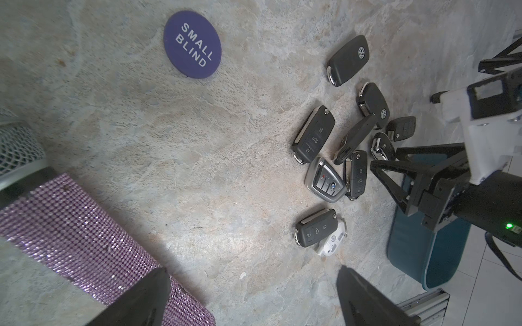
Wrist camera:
The picture puts the purple rhinestone-covered cylinder at [71, 225] at a depth of 108 millimetres.
The sideways correction needed to align the end effector with the purple rhinestone-covered cylinder at [71, 225] is 109 millimetres to the left.
In gripper coordinates, the vertical delta from the gripper's pointing axis to the purple rhinestone-covered cylinder at [71, 225] is 11 millimetres up.
